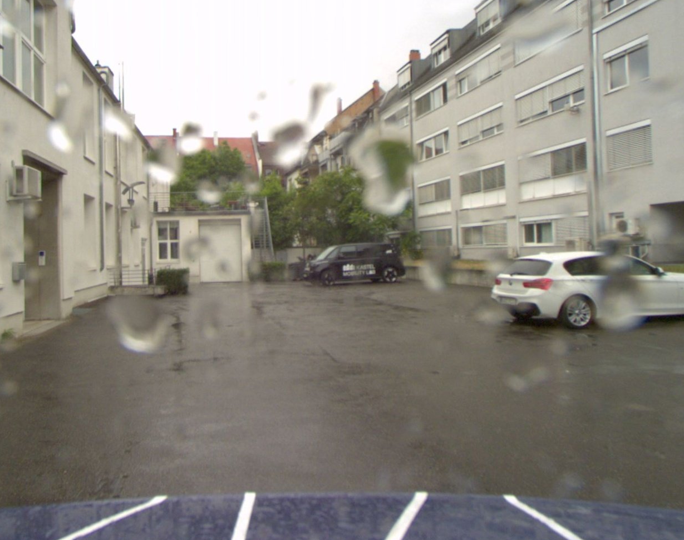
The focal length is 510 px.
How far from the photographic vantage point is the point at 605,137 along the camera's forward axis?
21992 mm

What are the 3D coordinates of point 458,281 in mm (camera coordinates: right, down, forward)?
(4525, 395, 22127)

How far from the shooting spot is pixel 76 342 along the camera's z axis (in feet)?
29.1

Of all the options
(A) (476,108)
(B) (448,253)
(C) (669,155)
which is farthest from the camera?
(B) (448,253)

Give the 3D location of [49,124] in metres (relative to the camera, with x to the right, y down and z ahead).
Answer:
(-6.45, -3.20, 10.03)

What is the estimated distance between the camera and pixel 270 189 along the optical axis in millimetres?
39611

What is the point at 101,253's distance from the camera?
1646cm

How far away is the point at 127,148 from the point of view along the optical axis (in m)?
21.1

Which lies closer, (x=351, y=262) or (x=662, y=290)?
(x=662, y=290)

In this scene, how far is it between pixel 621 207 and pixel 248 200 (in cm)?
2044

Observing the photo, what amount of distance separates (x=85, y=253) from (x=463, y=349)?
493 inches

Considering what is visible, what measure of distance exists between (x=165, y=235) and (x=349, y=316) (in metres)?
23.4

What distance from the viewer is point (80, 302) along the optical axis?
14130mm

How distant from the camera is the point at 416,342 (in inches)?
376

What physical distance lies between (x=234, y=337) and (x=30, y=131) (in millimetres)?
5789

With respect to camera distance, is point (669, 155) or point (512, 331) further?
point (669, 155)

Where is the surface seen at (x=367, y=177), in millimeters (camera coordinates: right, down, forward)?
(1497, -6699, 36909)

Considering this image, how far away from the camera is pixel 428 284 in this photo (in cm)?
2322

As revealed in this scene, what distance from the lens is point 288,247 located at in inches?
1583

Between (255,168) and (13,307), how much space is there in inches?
2575

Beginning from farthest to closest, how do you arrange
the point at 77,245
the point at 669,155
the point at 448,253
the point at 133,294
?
the point at 448,253 → the point at 669,155 → the point at 133,294 → the point at 77,245

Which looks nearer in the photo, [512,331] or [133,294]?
[512,331]

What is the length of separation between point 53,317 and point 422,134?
2954 centimetres
